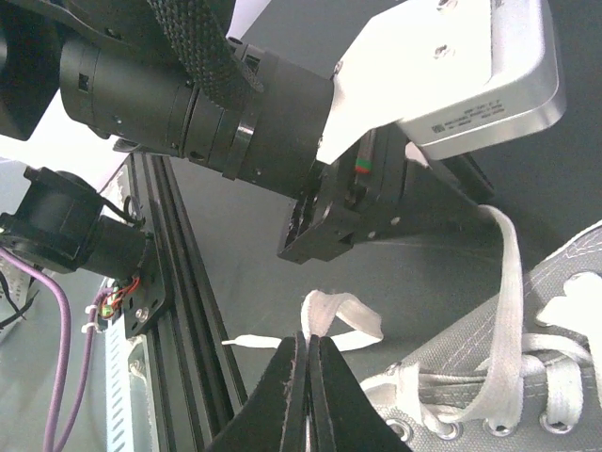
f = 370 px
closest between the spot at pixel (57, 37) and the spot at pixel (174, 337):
The spot at pixel (57, 37).
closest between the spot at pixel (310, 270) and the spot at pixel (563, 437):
The spot at pixel (563, 437).
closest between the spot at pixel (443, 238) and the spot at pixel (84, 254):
The spot at pixel (443, 238).
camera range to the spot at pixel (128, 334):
379 mm.
